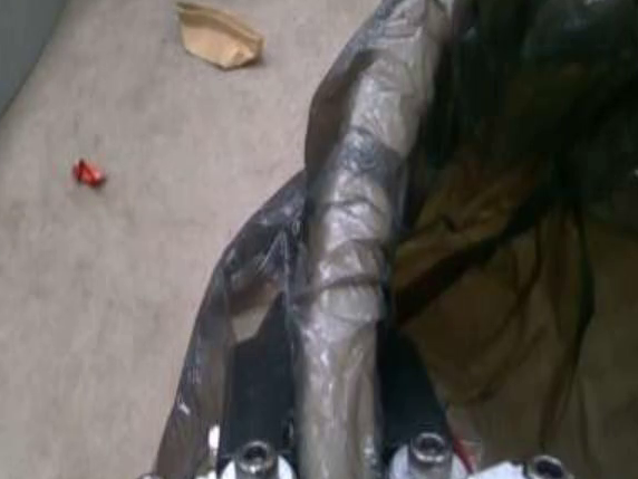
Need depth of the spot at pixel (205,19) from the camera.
1.113 metres
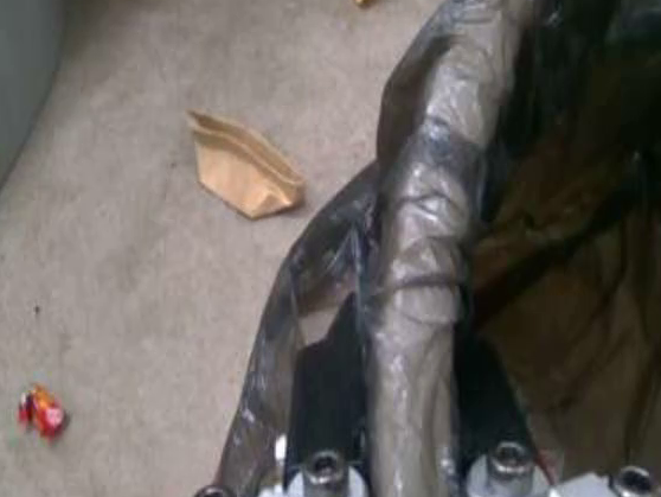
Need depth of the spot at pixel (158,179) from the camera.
0.857 metres
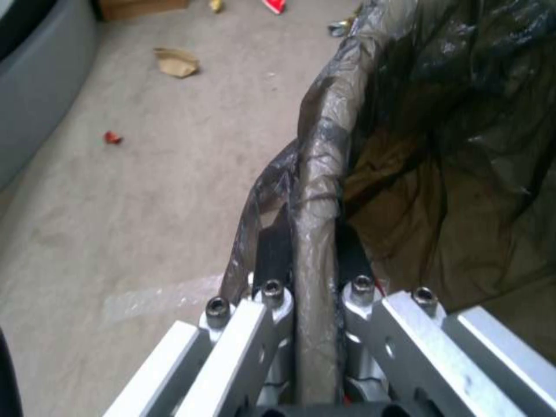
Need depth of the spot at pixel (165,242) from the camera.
0.673 metres
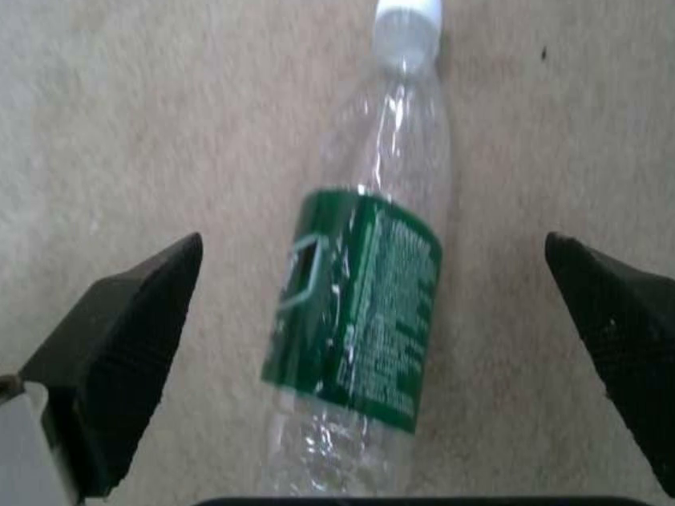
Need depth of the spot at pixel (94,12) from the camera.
0.241 metres
